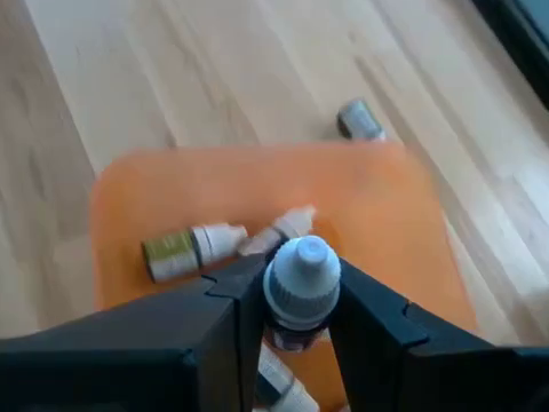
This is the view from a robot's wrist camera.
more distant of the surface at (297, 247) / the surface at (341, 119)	surface at (341, 119)
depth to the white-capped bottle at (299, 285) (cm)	7.8
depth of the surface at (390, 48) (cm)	27.3
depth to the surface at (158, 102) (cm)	20.6
